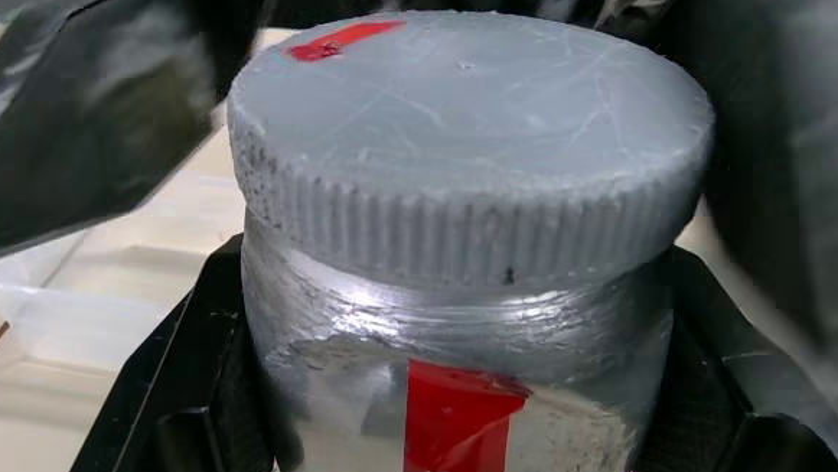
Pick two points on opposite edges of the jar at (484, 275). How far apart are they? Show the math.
Real span ≈ 4.6 cm
Endpoints: (244, 275), (662, 275)
Span in the image = 662 - 244 = 418 px
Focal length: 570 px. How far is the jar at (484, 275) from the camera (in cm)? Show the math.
Depth = focal length × real span / span in the image = 570 × 4.6 / 418 = 6.3 cm
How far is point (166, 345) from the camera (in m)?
0.064
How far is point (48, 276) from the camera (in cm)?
28.7
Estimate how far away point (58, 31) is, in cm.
6.0
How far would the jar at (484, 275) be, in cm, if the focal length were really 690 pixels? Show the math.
Depth = focal length × real span / span in the image = 690 × 4.6 / 418 = 7.6 cm
